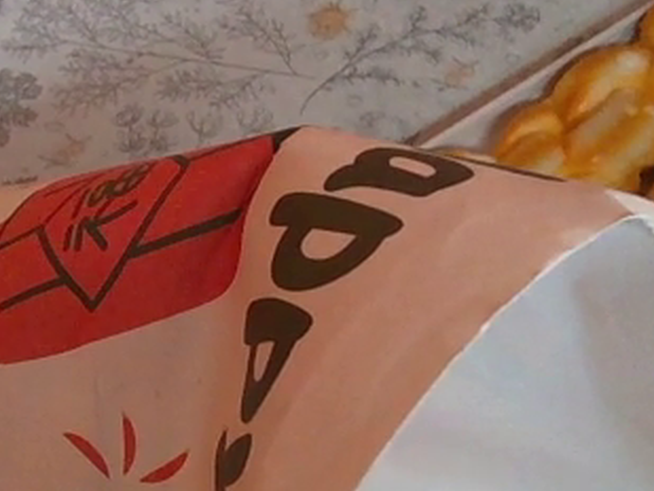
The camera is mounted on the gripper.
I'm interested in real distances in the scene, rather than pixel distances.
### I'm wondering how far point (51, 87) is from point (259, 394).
33.4 centimeters.

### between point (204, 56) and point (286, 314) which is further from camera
Point (204, 56).

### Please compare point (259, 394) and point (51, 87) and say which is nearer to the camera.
Point (259, 394).

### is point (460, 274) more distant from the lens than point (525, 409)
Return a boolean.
False

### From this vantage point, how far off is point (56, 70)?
39.4 centimeters.

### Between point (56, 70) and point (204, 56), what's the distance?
7.3 centimeters.

